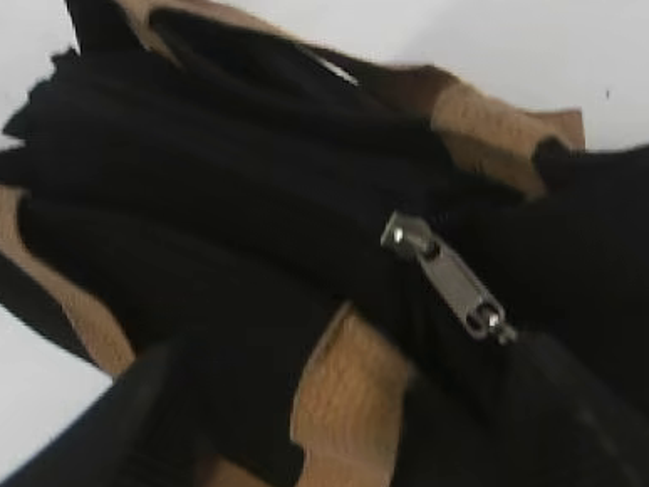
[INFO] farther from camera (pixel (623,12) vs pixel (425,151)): pixel (623,12)
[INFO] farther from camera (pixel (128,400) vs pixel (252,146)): pixel (252,146)
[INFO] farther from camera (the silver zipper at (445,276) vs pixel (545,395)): the silver zipper at (445,276)
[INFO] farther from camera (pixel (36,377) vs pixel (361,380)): pixel (36,377)
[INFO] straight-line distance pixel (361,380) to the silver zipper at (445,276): 31mm
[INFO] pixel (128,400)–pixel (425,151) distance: 123mm
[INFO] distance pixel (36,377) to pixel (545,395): 384mm
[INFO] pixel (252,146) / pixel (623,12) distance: 212mm
